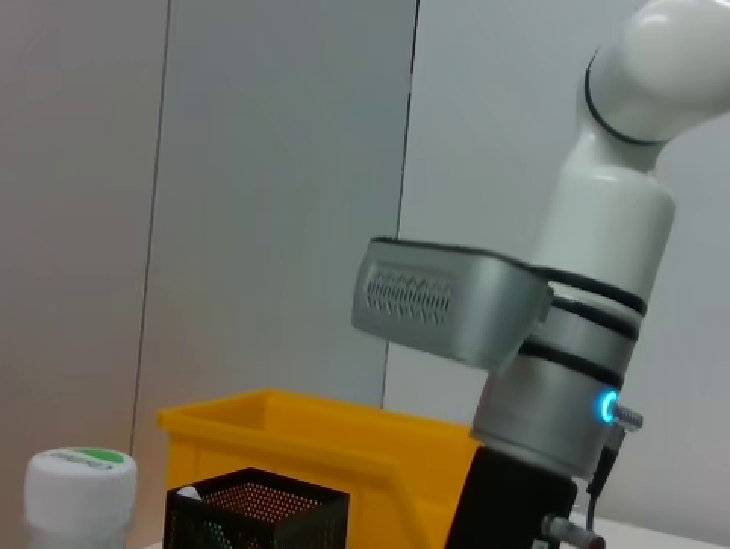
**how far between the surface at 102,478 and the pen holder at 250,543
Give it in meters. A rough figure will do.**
0.20 m

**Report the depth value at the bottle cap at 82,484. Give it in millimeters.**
270 mm

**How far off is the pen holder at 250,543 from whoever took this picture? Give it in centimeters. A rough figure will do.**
46 cm

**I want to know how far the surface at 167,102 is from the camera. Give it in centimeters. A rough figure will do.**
68 cm

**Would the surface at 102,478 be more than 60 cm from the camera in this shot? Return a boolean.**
false

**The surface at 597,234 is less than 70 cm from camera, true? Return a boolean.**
true

